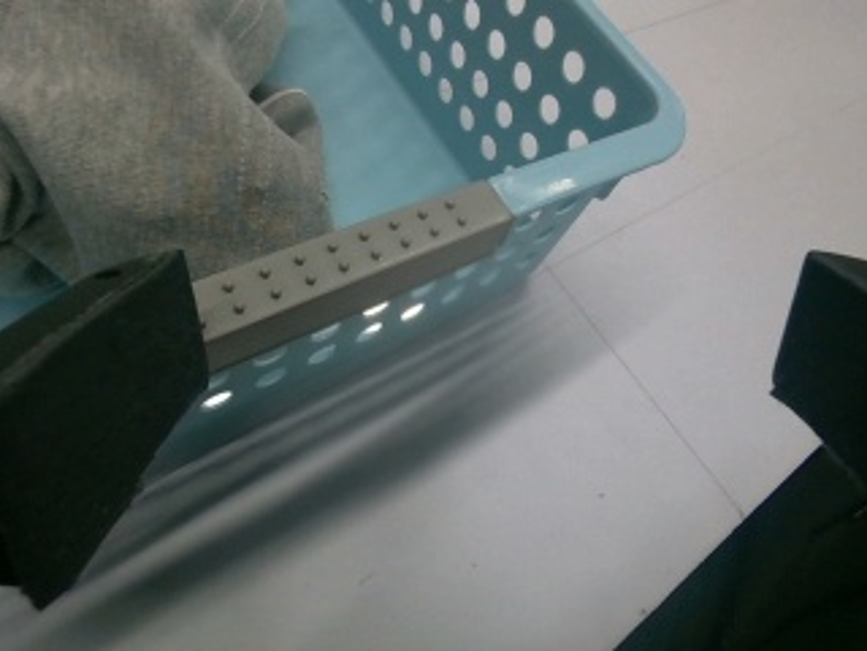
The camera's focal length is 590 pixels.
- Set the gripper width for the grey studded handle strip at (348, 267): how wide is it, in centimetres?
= 1.5
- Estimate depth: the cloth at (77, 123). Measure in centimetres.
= 12.2
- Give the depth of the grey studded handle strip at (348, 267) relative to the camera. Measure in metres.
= 0.101
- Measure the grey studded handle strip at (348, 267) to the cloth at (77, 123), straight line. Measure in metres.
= 0.071
